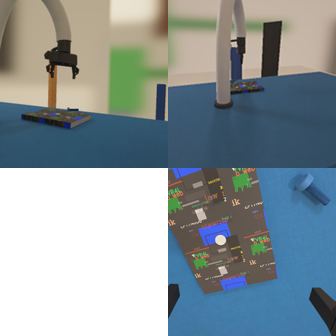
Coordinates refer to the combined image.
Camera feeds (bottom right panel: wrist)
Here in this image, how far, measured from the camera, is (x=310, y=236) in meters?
0.275

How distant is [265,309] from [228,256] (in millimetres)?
175

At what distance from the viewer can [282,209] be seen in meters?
0.249

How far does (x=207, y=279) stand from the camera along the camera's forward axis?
274 millimetres

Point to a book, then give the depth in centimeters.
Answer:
(214, 213), 22.0 centimeters

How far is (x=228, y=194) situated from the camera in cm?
21.0

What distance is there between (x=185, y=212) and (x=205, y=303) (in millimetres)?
217

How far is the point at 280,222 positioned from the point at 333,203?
87 millimetres

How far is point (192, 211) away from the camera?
215 mm

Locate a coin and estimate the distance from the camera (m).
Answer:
[220, 240], 0.238 m

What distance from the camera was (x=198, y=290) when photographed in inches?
12.20

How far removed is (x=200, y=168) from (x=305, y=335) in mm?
447

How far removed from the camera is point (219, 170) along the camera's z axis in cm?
19.5

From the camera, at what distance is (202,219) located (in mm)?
222

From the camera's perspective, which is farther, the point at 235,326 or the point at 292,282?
the point at 235,326

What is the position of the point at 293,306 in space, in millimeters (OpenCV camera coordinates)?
(93, 127, 352)

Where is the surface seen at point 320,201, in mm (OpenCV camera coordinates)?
(103, -76, 236)

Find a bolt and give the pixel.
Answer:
(312, 189)
